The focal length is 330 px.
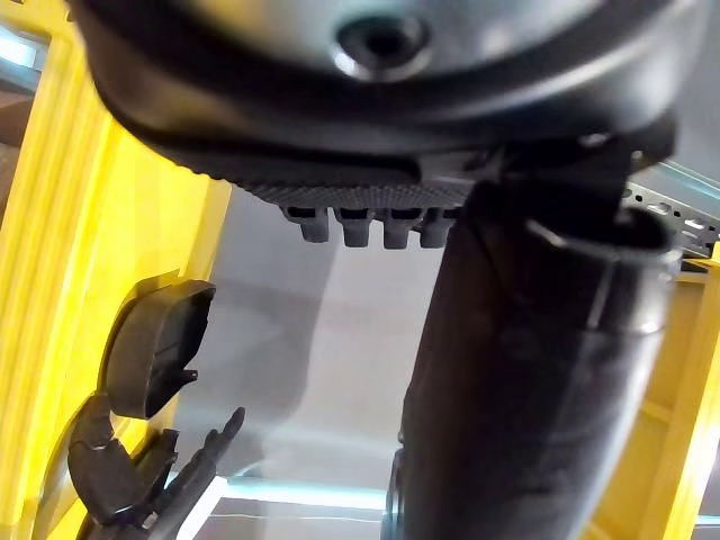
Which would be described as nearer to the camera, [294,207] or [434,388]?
[434,388]

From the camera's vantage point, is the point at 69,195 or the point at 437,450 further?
the point at 69,195

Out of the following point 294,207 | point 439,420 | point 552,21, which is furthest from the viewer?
point 294,207

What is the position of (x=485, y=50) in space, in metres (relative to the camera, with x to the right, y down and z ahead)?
(0.014, -0.031, 0.044)

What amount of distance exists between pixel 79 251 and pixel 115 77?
0.245 meters

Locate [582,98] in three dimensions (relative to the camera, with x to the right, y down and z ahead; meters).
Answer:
(0.029, -0.027, 0.048)

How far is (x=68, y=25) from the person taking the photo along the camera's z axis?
20.7 centimetres

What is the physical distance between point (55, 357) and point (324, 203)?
0.267 meters

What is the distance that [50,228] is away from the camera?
219 mm

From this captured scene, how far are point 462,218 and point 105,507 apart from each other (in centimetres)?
35.9

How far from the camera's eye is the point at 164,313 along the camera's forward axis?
348 mm

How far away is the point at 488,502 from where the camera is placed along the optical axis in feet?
0.202

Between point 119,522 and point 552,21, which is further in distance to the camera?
point 119,522

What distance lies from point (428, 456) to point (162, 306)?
367 mm

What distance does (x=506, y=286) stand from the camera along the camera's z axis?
55mm

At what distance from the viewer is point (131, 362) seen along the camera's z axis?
32.1cm

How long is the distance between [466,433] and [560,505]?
0.065 feet

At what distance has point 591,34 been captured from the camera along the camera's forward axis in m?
0.043

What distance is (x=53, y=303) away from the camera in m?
0.225

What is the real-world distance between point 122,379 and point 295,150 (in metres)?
0.366

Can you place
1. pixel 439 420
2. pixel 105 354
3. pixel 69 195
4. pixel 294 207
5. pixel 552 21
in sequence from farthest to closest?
pixel 105 354, pixel 69 195, pixel 294 207, pixel 439 420, pixel 552 21

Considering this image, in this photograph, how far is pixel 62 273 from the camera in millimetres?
224

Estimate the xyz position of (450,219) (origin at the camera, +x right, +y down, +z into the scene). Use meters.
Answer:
(0.025, -0.022, 0.111)
